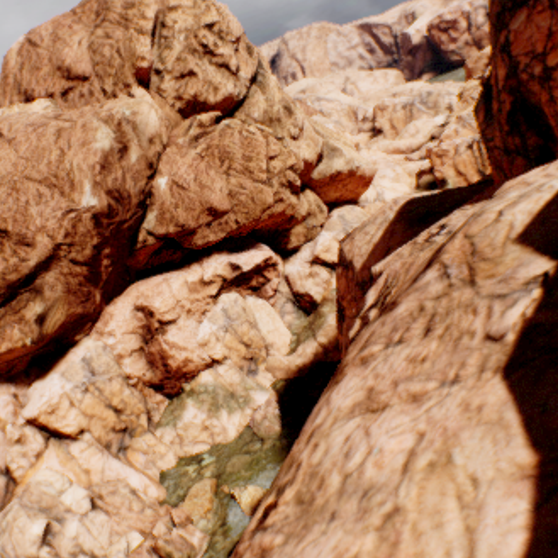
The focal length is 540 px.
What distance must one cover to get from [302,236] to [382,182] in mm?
12767

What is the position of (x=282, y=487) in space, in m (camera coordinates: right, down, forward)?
(0.00, 3.32, 9.06)

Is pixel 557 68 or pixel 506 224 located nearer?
pixel 506 224

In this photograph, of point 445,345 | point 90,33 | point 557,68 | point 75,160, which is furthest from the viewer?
point 90,33

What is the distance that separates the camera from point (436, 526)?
653 cm

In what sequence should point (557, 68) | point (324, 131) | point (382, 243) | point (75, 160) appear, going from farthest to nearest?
point (324, 131)
point (75, 160)
point (382, 243)
point (557, 68)

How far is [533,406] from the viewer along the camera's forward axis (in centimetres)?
701

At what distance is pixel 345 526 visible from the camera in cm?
733

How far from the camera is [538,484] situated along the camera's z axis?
20.4 ft

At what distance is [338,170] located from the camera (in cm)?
4938

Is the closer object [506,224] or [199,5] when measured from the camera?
[506,224]

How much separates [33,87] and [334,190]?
28147 millimetres

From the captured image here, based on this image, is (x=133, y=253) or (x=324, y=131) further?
(x=324, y=131)

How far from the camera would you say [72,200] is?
107 feet

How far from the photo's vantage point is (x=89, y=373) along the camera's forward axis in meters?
36.1

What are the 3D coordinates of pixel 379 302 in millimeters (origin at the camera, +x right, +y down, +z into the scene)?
(2323, 519, 13443)

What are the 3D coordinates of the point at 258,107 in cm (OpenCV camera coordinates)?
(-191, -1498, 4628)

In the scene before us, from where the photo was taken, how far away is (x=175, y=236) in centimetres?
4170

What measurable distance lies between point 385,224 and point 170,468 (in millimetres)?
23047

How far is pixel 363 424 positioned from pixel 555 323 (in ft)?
10.2

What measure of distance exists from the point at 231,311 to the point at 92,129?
17447 millimetres

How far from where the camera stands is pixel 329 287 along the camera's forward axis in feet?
155

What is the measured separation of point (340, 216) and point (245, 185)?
11.7 metres
